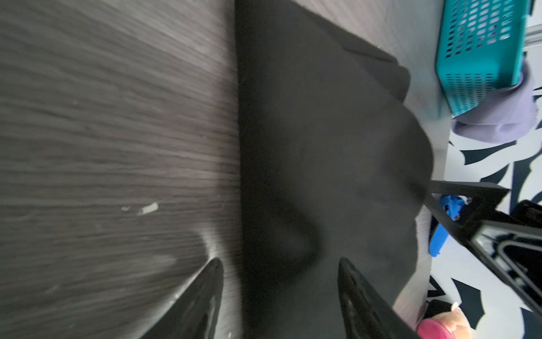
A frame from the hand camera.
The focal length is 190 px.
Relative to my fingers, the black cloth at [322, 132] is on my right.
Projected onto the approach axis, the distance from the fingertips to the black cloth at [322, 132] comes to 3.7 cm.
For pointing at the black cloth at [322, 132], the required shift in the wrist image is up.
